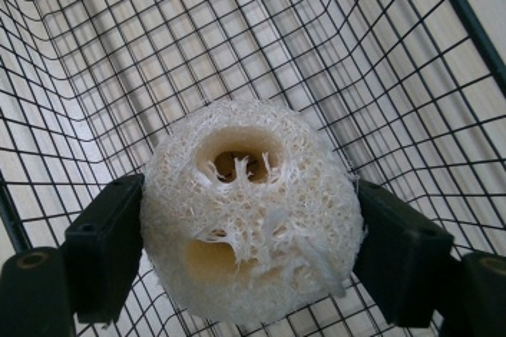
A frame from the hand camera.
* **width of the pale loofah sponge:** 52 mm
